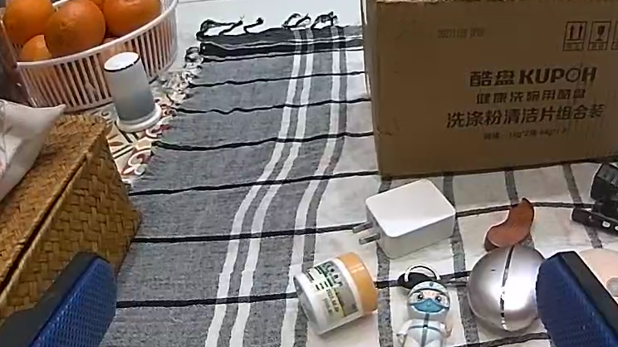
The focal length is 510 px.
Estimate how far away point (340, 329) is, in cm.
29.5
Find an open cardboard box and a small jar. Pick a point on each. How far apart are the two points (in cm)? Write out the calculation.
Open cardboard box: at (511, 62), depth ≈ 34.7 cm
Small jar: at (336, 292), depth ≈ 27.8 cm
Difference across the image ≈ 18.7 cm
Depth difference = 34.7 − 27.8 = 6.9 cm
Straight-line distance = √(difference across the image² + depth difference²) = √(18.7² + 6.9²) = 19.9 cm
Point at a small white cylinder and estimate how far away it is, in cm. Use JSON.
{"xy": [130, 91], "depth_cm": 48.7}
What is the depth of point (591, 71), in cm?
34.9
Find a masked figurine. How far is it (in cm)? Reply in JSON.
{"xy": [424, 320], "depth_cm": 27.5}
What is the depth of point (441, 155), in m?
0.393
